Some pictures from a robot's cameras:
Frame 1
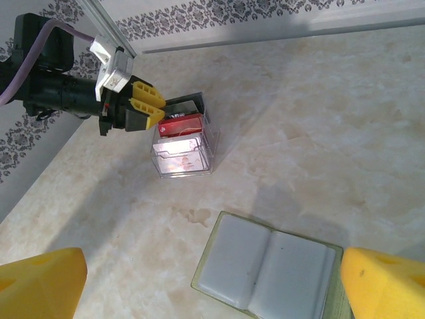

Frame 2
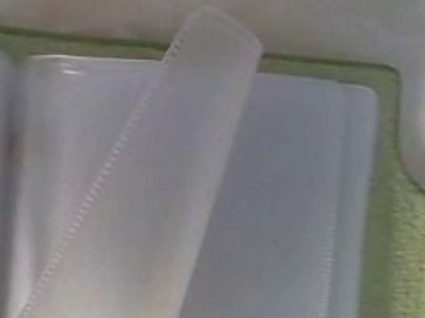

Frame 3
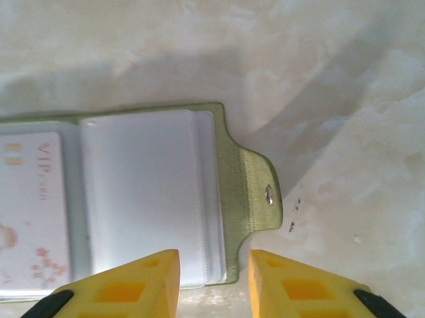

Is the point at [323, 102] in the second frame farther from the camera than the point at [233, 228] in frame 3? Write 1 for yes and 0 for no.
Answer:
0
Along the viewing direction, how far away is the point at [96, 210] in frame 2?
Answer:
4.6 inches
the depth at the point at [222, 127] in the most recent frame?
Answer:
6.1 inches
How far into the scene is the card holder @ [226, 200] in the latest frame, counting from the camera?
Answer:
6.0 inches
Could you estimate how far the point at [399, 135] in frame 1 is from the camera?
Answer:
13.4 inches
